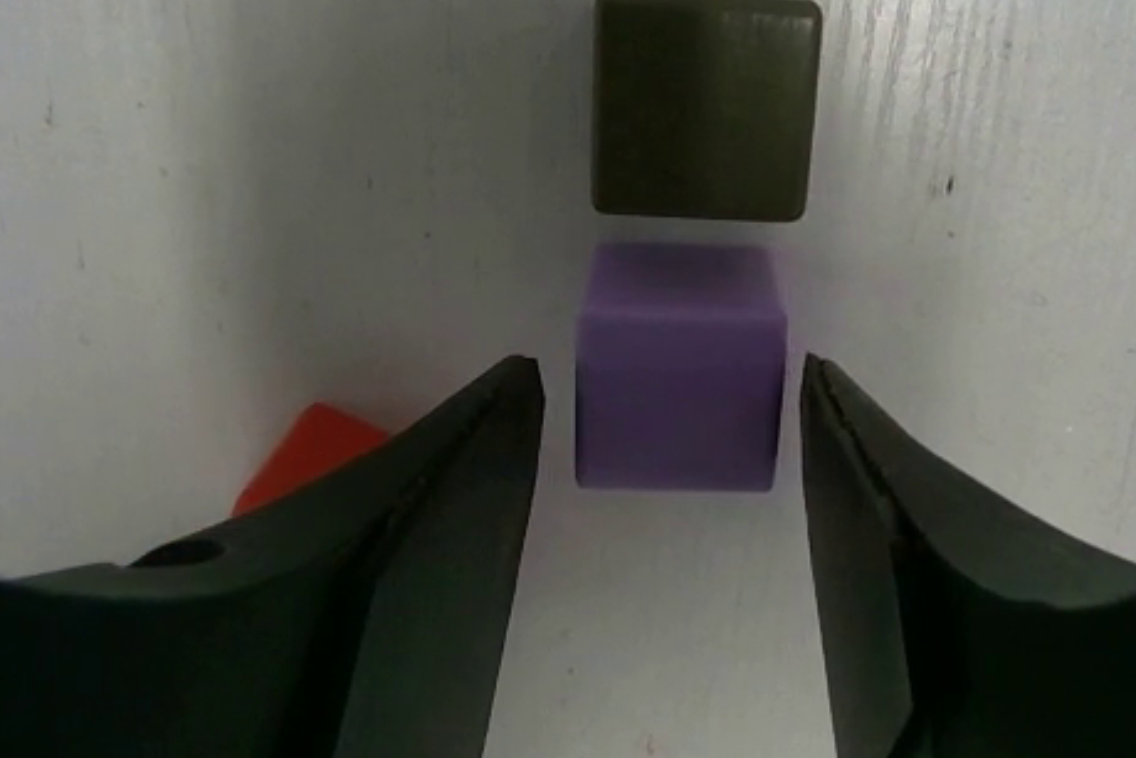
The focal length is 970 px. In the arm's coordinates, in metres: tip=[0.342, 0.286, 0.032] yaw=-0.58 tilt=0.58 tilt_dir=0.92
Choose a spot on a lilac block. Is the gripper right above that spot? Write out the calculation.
Lilac block: at (685, 322)
Going straight down, the gripper lands at: (668, 381)
Error right in the picture ≈ 0.003 m
Error up in the picture ≈ 0.014 m
Picture right, in the arm's axes = (cos(yaw), sin(yaw)) = (cos(-0.58), sin(-0.58)) = (0.836, -0.548)
Picture up, in the arm's axes = (-sin(yaw), cos(yaw)) = (0.548, 0.836)
Move = error right · picture right + error up · picture up = 0.003 · (0.836, -0.548) + 0.014 · (0.548, 0.836) = (0.010, 0.010) m
Goal = tip + move = (0.342, 0.286) + (0.010, 0.010) = (0.352, 0.296) m
Distance to move = √(0.010² + 0.010²) = 0.014 m
Lined up (within 0.02 m)? 0.014 < 0.02, so yes
